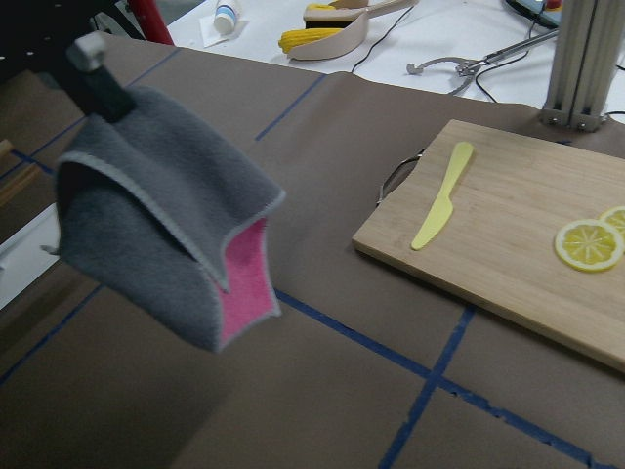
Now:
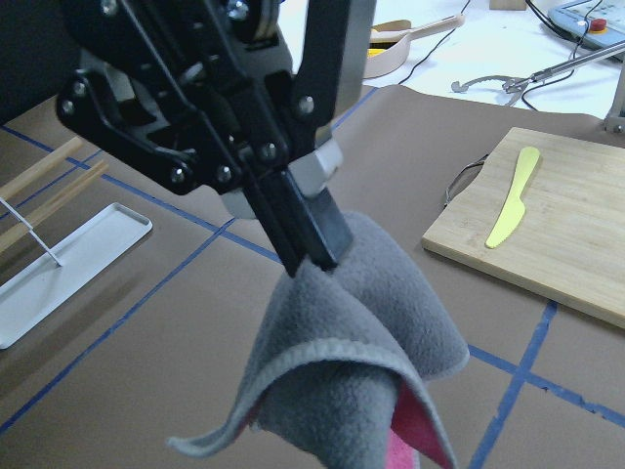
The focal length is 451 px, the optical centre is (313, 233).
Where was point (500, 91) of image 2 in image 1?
[454, 73]
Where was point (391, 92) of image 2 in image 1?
[338, 80]
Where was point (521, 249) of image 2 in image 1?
[445, 251]
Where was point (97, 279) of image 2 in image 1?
[36, 284]
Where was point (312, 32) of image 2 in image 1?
moved
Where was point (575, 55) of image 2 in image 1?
[531, 34]
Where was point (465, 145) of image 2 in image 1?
[405, 137]
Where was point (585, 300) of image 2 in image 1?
[499, 304]
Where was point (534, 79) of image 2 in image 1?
[487, 61]
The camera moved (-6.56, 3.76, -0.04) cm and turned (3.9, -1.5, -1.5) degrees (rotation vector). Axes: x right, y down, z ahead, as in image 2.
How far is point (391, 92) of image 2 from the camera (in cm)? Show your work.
Same point in image 1: (338, 80)
Lens distortion: small
Corrected for the turn = (338, 80) rotated by (-3.9, 1.5, 1.5) degrees = (353, 114)
Parallax in x = 353 - 391 = -38 px
Pixels from centre = 353 - 313 = 40 px
Depth = (focal length * move right - pixels from centre * move ahead) / parallax = (451 * (-6.56) - 40 * (-0.04)) / (-38) = (-2958.56 - (-1.6)) / (-38) = -2956.96 / (-38) = 77.8 cm
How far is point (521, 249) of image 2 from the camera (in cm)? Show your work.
Same point in image 1: (445, 251)
Lens distortion: small
Corrected for the turn = (445, 251) rotated by (-3.9, 1.5, 1.5) degrees = (458, 286)
Parallax in x = 458 - 521 = -63 px
Pixels from centre = 458 - 313 = 145 px
Depth = (focal length * move right - pixels from centre * move ahead) / parallax = (451 * (-6.56) - 145 * (-0.04)) / (-63) = (-2958.56 - (-5.8)) / (-63) = -2952.76 / (-63) = 46.9 cm
